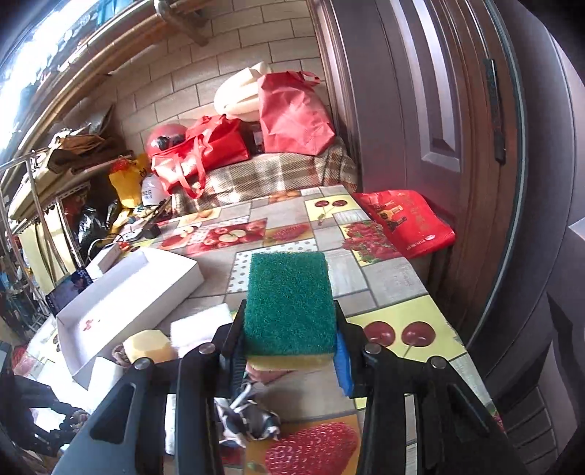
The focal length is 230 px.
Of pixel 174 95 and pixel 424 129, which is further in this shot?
pixel 174 95

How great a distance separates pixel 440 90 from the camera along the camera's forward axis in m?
0.380

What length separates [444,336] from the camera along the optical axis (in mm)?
189

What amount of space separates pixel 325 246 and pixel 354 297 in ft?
0.470

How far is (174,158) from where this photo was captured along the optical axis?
769 mm

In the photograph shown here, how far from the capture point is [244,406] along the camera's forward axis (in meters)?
0.152

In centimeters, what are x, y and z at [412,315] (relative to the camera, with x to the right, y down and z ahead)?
(14.6, 8.0, 23.2)

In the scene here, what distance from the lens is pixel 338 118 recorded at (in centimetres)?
80.0

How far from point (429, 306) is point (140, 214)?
1180mm

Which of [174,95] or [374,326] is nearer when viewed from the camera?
[374,326]

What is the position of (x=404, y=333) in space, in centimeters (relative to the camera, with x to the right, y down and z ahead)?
(12.7, 9.5, 21.5)

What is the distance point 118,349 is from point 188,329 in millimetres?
112

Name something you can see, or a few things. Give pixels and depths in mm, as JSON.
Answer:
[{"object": "black-and-white toy", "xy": [248, 420], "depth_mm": 145}, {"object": "green-topped yellow scouring sponge", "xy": [288, 299], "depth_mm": 102}]

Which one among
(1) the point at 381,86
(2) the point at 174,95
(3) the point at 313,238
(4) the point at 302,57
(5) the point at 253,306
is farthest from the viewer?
(2) the point at 174,95

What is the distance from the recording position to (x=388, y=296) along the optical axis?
0.268m

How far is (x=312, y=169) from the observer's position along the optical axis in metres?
0.737

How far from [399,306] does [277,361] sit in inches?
8.42

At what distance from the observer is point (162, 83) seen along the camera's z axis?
847mm
